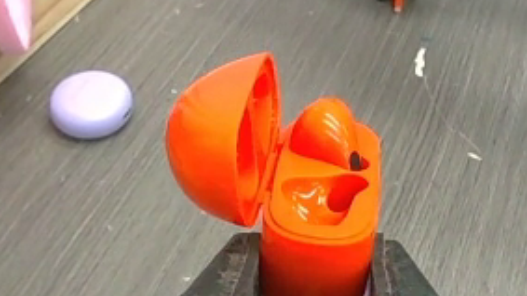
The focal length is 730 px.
Query: Before grasping, the arm should get the lilac round disc into the image centre. Should the camera yaw left or right?
Result: Left.
Query: If you stood in front of the camera, facing it, which way, right or left, would you turn your head to look straight at the lilac round disc?
Result: Right.
